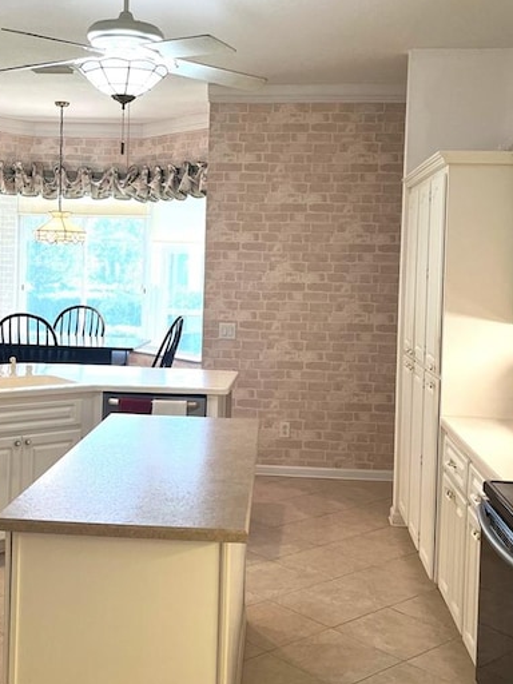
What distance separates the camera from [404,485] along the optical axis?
4936mm

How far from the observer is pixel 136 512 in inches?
88.5

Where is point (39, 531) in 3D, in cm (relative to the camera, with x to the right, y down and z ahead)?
(-55, 48, 214)

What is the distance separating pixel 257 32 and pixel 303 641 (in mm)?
3064

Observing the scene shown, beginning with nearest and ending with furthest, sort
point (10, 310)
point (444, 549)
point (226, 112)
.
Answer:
point (444, 549)
point (226, 112)
point (10, 310)

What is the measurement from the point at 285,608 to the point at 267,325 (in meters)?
2.64

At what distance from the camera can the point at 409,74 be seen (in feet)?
15.8

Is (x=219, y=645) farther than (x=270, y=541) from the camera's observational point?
No

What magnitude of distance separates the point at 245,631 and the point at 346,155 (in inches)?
142

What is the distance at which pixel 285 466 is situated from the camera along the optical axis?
6.19 meters

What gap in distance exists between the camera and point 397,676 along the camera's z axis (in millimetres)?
3288

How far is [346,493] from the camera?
5.79 meters

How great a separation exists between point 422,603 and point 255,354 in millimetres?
2541

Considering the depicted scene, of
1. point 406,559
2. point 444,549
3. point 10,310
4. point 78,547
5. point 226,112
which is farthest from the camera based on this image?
point 10,310

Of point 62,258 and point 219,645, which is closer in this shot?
point 219,645

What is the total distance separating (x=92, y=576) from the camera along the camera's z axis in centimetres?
221

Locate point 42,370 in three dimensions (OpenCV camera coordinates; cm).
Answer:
(-123, 16, 477)

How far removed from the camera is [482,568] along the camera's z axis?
272 centimetres

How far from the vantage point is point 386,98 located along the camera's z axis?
595 centimetres

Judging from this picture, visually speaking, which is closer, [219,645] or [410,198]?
[219,645]

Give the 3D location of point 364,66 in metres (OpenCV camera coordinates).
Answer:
(0.68, -1.75, 5.29)

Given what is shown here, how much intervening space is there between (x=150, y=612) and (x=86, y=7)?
306 centimetres

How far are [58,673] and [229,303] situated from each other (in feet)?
13.4
